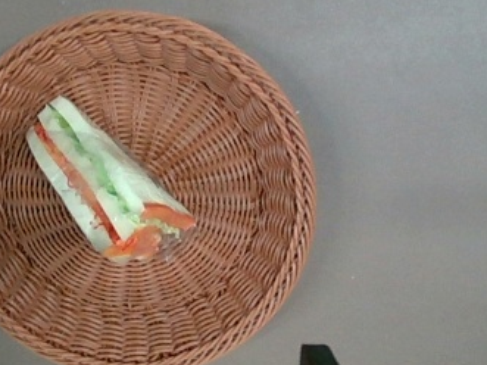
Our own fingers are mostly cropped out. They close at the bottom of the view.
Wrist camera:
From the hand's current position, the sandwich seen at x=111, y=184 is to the left.
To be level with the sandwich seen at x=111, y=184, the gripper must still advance 23.0cm.
